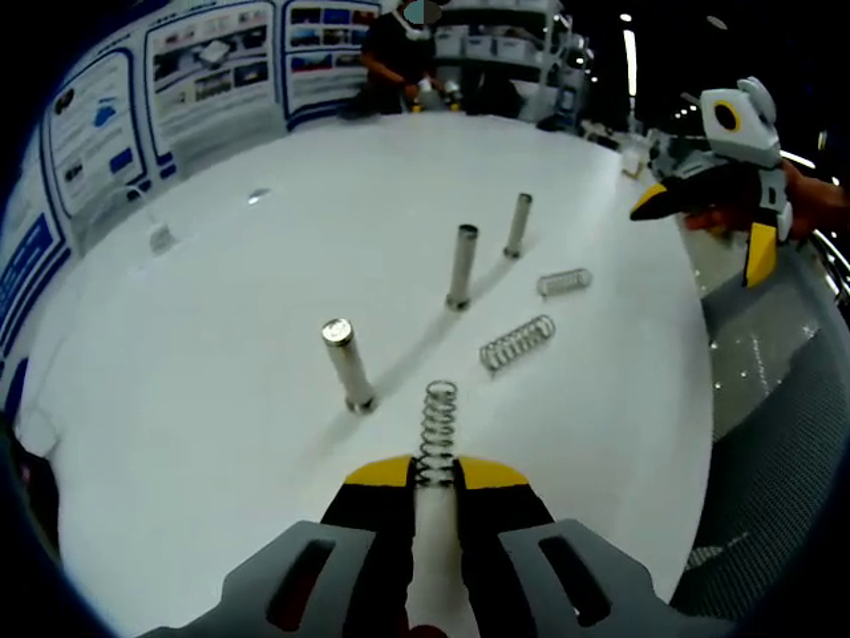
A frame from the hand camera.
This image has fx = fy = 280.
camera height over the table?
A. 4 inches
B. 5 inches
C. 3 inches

B

